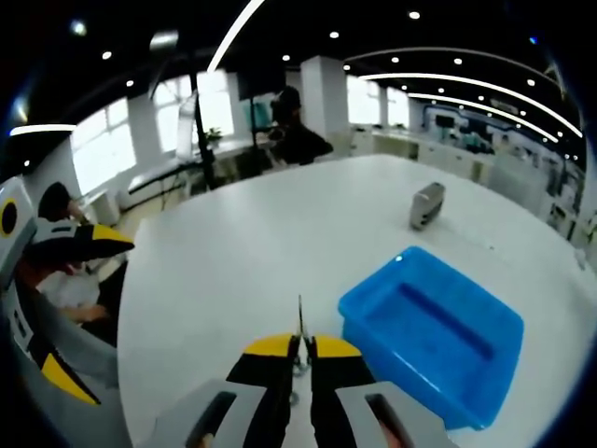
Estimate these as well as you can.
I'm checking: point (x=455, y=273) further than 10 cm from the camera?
yep
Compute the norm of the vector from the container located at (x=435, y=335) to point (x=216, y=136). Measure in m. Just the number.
3.085
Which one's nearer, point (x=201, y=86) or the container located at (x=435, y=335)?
container located at (x=435, y=335)
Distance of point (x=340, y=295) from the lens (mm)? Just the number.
220
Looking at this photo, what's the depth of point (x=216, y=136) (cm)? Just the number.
242.9
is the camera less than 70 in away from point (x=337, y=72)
nope
